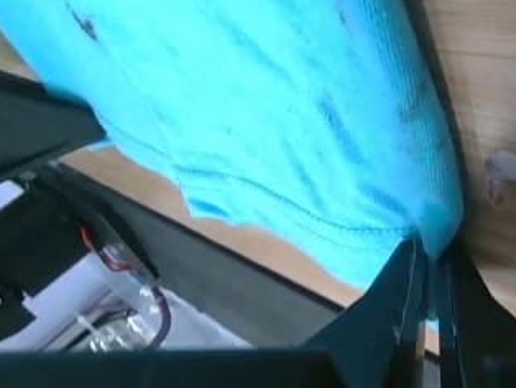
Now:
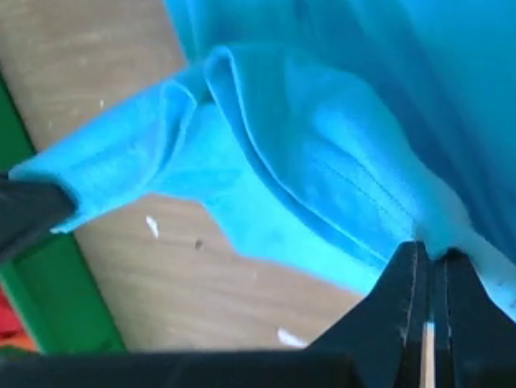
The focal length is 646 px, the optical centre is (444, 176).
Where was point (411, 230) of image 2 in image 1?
moved
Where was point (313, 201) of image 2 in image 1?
moved
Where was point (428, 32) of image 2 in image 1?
out of view
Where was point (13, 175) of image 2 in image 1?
moved
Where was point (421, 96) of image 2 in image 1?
out of view
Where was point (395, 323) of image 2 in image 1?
on the gripper
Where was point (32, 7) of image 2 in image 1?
out of view
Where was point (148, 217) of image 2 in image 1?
out of view
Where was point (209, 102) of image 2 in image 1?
out of view
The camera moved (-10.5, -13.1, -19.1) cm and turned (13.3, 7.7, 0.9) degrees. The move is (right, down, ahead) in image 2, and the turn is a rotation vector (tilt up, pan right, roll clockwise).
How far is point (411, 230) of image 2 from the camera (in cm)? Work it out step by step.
Same point in image 1: it moved, so can't triangulate
Depth by eye: about 15.6 cm
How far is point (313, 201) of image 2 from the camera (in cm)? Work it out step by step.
Same point in image 1: it moved, so can't triangulate
Depth by eye: about 18.3 cm
